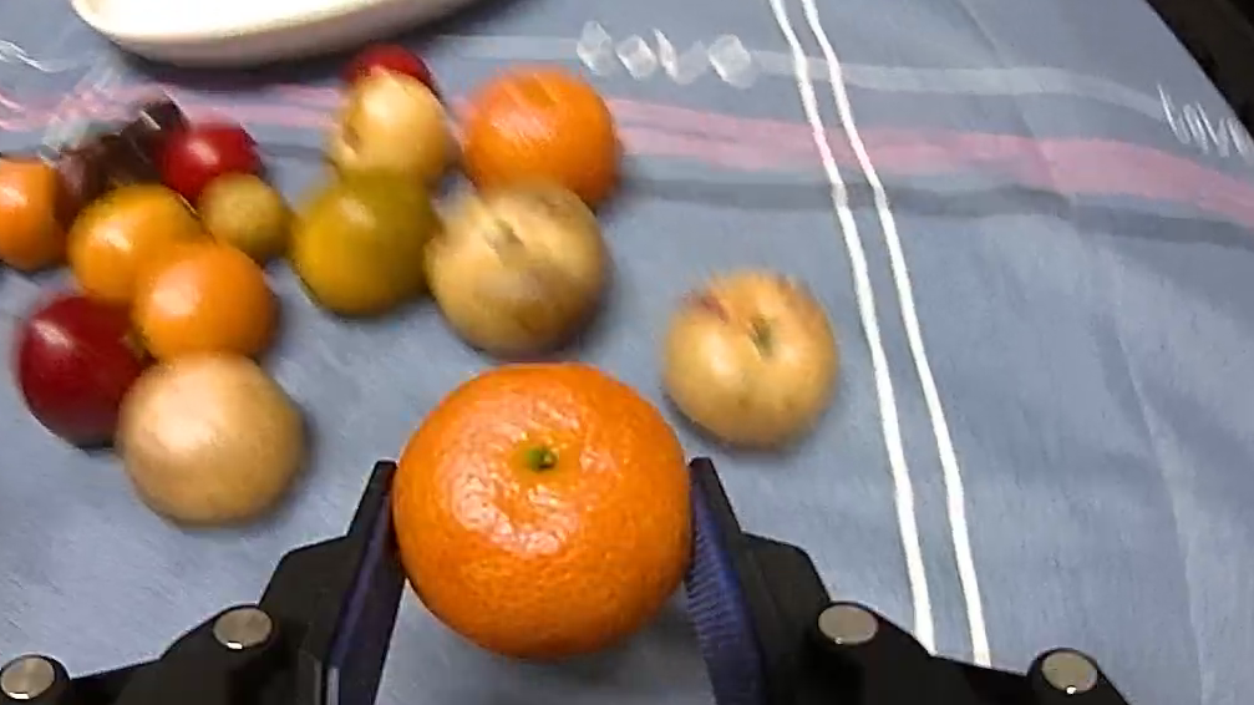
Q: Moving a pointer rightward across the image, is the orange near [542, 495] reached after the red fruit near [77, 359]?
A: yes
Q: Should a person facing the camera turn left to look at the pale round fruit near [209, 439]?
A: no
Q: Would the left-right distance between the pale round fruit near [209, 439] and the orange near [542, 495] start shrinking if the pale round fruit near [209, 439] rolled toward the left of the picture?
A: no
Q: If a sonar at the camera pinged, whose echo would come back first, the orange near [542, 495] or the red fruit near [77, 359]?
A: the orange
